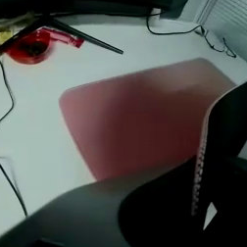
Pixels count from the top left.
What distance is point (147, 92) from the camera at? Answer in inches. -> Point (147, 92) sits about 11.7 in away.
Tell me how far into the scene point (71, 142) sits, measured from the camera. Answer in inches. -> I'd say 9.2 in.
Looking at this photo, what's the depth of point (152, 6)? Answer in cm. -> Around 31.5 cm.
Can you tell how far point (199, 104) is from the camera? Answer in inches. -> Point (199, 104) sits about 11.7 in away.
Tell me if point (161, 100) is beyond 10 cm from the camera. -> Yes.
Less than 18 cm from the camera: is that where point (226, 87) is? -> No.
